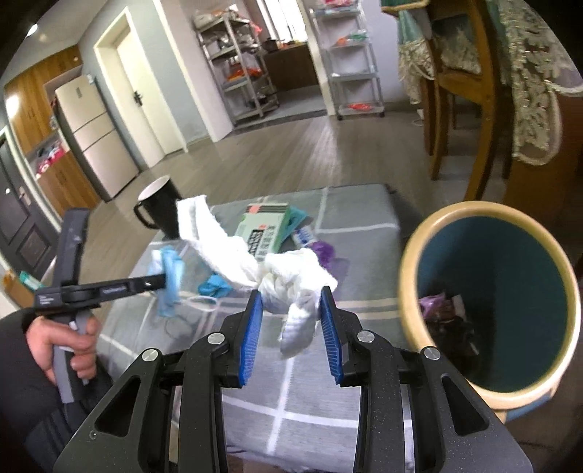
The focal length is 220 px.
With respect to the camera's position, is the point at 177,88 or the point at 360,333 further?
the point at 177,88

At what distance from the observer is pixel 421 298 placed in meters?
0.308

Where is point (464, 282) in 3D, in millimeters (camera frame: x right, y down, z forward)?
(304, 74, 307)

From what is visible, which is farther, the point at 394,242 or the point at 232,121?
the point at 232,121

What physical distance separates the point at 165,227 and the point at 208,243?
1.148 ft

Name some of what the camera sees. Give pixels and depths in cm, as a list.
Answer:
- crumpled white tissue (292,277): 11.5 cm
- bin (408,277): 19.6 cm

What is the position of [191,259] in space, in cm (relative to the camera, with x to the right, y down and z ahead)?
(-17.9, 3.3, 37.0)

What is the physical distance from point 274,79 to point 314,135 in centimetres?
248.2

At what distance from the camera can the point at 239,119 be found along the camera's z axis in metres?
2.228

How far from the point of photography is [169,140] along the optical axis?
2.343 meters

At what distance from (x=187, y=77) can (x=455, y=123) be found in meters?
2.159

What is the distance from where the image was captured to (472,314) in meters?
0.311

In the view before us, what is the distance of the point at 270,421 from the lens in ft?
0.526

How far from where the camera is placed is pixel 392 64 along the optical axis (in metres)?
1.085

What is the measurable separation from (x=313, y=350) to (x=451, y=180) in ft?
2.642

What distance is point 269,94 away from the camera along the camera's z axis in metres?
2.402

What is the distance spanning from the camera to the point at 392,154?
887mm

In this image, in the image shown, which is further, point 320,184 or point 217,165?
point 217,165
